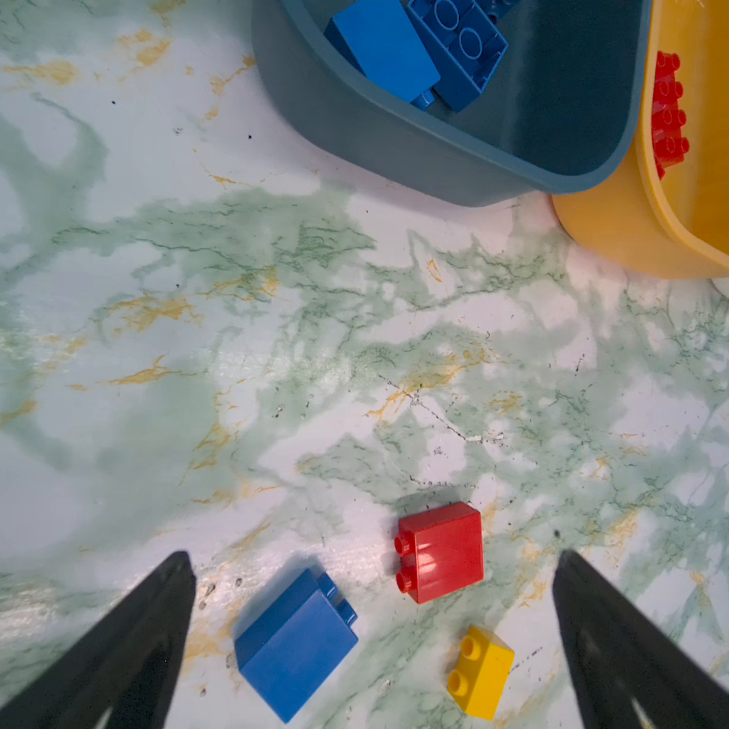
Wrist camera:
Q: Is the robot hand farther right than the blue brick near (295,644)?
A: Yes
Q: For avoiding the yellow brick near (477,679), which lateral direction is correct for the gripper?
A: Left
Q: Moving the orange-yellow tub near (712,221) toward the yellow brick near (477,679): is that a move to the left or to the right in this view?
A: Left
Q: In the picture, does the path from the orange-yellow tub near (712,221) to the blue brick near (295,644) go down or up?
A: Down
